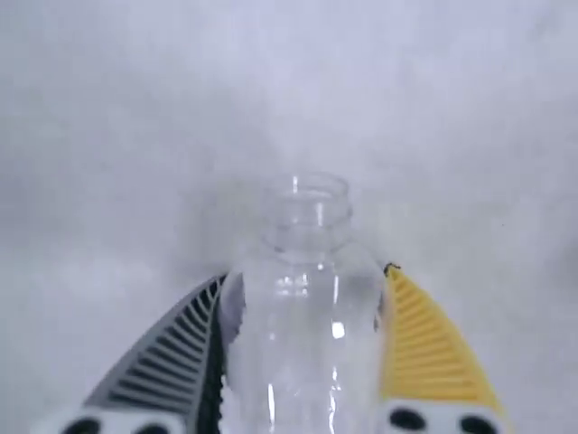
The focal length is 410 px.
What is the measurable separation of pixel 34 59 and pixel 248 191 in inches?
2.74

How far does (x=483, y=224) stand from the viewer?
130mm

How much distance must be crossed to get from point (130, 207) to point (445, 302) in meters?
0.11

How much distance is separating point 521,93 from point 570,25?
0.02 m

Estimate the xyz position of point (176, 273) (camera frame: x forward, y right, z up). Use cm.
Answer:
(13.4, -3.7, -1.8)

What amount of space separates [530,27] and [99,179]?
13.1 centimetres

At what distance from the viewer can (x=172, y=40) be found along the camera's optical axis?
11.2 centimetres

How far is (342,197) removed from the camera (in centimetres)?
13.0

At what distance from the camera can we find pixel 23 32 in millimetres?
112

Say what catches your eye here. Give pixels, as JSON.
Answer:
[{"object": "uncapped bottle", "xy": [302, 298]}]

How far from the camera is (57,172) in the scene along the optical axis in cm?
12.4

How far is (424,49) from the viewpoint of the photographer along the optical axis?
113mm

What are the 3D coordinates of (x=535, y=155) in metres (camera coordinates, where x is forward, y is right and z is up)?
(0.123, 0.074, 0.019)

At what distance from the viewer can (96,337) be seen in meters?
0.14

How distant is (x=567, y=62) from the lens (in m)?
0.11
